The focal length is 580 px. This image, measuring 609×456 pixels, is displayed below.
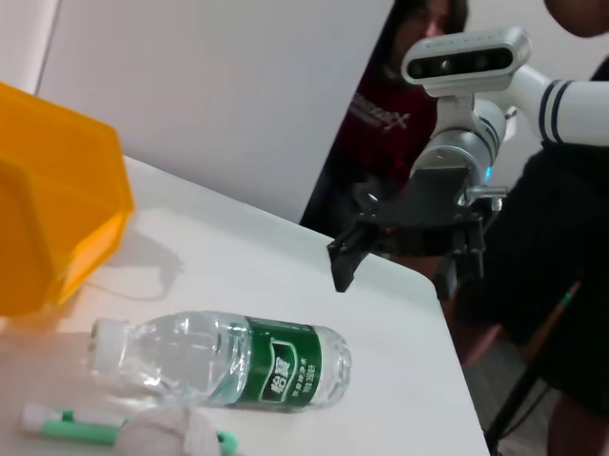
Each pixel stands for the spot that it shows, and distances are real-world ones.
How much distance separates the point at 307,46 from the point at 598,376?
3.312 feet

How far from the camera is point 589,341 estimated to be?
131.1 centimetres

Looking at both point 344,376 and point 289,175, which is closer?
point 344,376

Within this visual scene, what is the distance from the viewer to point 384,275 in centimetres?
74.2

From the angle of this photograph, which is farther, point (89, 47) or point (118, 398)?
point (89, 47)

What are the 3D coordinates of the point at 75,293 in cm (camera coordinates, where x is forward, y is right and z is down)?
(45.6, -17.4, 4.9)

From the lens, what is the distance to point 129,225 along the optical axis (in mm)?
598

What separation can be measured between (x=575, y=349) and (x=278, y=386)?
118.1 centimetres

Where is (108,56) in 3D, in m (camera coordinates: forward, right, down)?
(0.778, -0.252, -0.232)

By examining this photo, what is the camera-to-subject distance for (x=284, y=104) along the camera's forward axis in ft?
2.56

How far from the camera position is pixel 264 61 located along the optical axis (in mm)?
762

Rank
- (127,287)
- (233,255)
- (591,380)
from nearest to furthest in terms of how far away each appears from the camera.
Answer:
(127,287), (233,255), (591,380)

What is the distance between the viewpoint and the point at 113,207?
469mm

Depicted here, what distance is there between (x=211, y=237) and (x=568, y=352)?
1062mm

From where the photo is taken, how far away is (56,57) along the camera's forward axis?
0.78 m

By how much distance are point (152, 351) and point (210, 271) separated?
213mm

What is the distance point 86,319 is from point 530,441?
1.76 m

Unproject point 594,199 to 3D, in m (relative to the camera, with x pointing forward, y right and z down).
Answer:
(1.268, 0.641, -0.066)

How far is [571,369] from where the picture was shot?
4.440ft

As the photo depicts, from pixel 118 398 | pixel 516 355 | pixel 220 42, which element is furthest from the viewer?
pixel 516 355

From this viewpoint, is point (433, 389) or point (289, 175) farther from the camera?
point (289, 175)

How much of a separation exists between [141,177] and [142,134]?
10.5 cm

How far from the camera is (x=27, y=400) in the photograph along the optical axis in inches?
13.42
